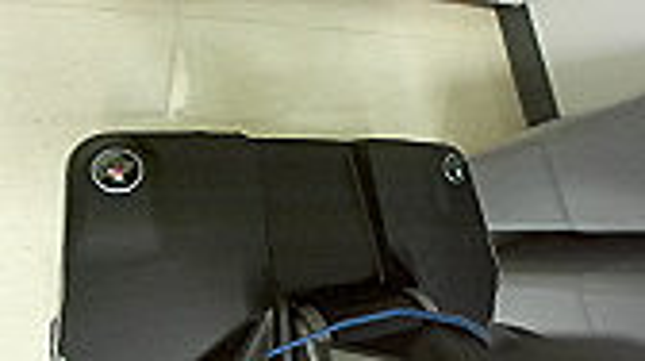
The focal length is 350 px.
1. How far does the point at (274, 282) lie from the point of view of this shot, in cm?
44.8
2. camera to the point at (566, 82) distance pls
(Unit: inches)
45.1
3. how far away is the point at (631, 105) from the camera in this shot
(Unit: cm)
57.0
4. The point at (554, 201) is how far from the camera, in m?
0.718
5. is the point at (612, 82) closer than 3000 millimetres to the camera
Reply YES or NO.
YES
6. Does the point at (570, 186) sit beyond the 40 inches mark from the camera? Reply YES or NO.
NO
